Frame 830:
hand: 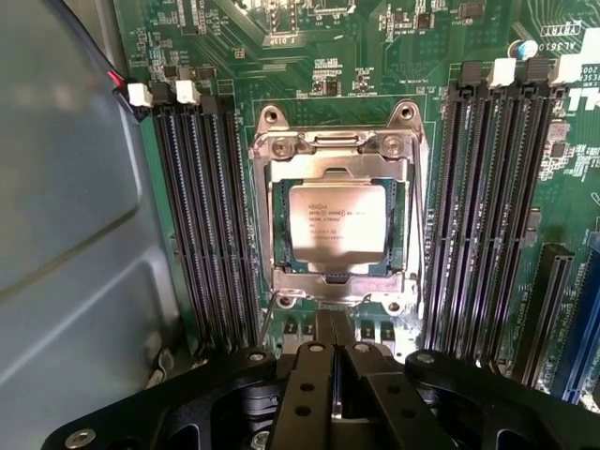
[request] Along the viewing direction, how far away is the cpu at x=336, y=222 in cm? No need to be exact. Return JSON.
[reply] {"result_cm": 16}
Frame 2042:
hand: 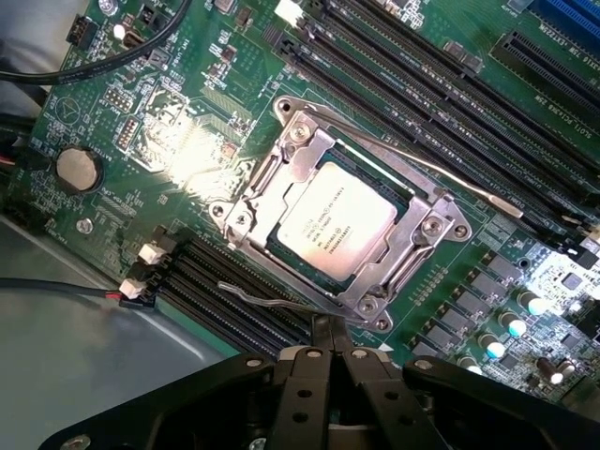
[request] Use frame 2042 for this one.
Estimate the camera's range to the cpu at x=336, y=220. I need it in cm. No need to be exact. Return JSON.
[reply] {"result_cm": 16}
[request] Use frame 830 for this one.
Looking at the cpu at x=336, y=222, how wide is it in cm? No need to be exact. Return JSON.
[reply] {"result_cm": 4}
